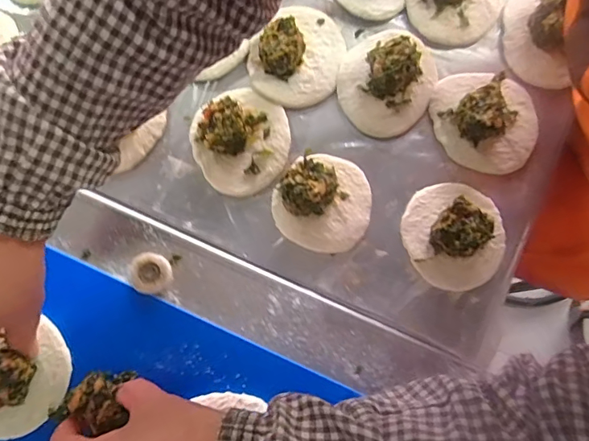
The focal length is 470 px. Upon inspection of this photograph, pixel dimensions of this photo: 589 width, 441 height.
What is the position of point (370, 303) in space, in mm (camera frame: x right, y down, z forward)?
(64, 70, 392)

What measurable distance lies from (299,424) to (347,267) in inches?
6.35

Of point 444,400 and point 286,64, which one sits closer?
point 444,400

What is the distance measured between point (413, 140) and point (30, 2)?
39.2 cm

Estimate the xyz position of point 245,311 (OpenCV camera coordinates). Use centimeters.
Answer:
(-3.8, 7.0, 36.3)

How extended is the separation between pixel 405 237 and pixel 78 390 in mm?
273

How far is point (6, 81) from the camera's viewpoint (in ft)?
0.812

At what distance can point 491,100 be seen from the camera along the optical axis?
395 millimetres

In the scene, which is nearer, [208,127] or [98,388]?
[98,388]

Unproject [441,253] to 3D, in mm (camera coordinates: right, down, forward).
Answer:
(123, 28, 391)

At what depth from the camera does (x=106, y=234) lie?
0.378 metres

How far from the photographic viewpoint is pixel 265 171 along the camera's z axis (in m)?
0.415

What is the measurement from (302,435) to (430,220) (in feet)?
0.713

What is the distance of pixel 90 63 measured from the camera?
24.4cm

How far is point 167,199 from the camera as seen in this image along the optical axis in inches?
16.49

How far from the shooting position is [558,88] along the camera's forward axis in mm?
416

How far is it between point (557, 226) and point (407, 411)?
11.37 inches

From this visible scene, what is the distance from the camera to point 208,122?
0.402m

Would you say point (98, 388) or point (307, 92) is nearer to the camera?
point (98, 388)

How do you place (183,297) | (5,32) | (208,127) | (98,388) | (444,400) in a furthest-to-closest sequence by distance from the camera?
1. (5,32)
2. (208,127)
3. (183,297)
4. (98,388)
5. (444,400)

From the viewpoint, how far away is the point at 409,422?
255mm

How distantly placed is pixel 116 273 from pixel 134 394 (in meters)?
0.100

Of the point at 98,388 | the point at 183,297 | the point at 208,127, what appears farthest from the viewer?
the point at 208,127
